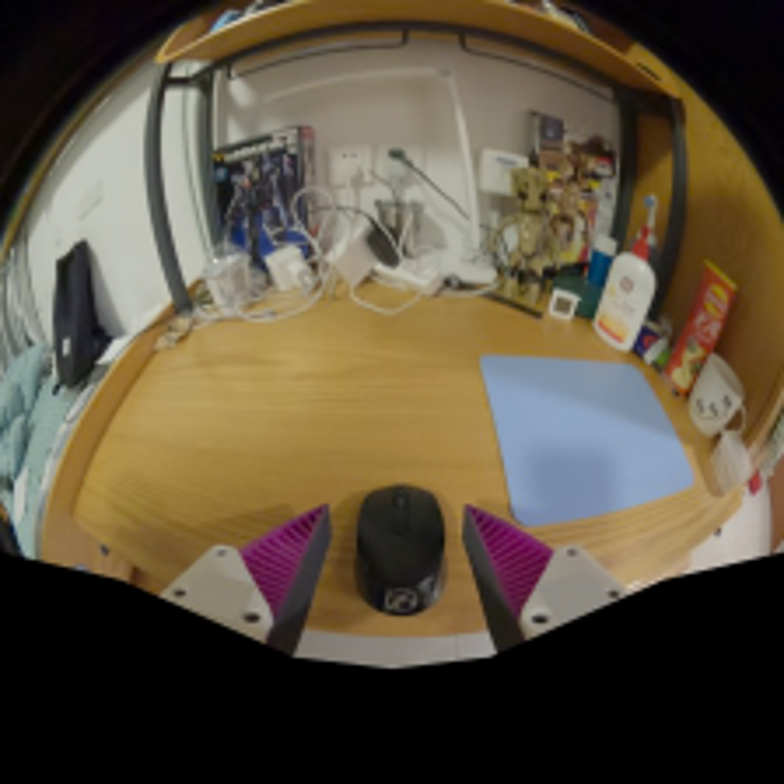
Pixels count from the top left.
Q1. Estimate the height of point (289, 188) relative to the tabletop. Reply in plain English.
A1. Its height is 179 mm.

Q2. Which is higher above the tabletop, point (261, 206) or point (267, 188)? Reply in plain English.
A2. It's point (267, 188).

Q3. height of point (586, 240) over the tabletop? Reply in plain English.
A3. Its height is 104 mm.

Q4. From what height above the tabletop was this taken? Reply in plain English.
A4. The camera is at 228 mm.

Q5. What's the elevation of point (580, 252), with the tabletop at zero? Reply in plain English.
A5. It's 73 mm up.

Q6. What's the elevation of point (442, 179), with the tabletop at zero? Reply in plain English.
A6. Its height is 174 mm.

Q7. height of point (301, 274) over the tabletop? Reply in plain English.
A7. It's 37 mm up.

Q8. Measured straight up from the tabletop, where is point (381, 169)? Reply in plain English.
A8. It's 192 mm up.

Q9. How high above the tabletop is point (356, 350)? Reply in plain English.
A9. Its height is 0 mm.

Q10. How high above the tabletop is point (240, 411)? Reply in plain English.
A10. It's 0 mm up.

